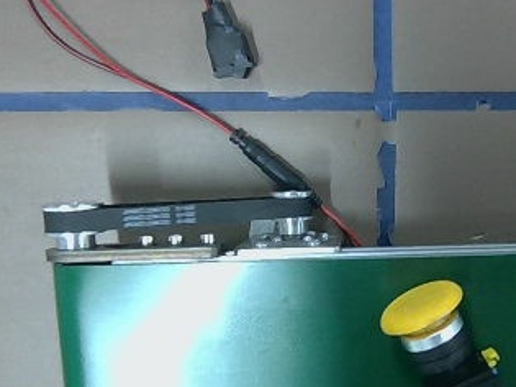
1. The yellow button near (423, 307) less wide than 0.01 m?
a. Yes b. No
b
